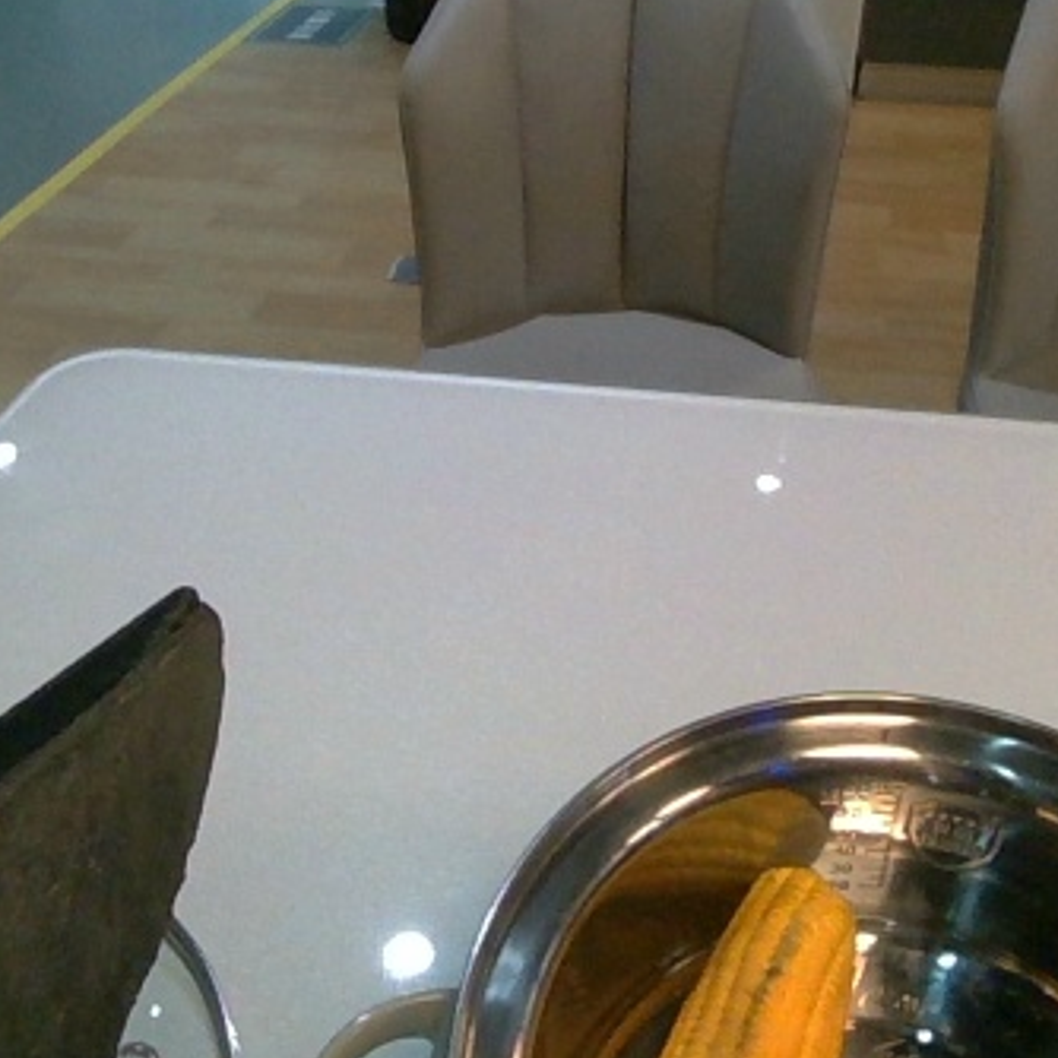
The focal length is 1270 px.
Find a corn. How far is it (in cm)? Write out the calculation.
Location: (755, 1050)
Edge pixels: (695, 989), (848, 1016)
Apparent size = √((848 - 695)² + (1016 - 989)²) = 155 px
True size ≈ 4.2 cm
Depth = focal length × true size / apparent size = 1270 × 4.2 / 155 = 34.4 cm
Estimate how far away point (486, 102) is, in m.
1.341
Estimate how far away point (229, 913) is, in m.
0.478
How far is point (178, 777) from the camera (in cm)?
9.1
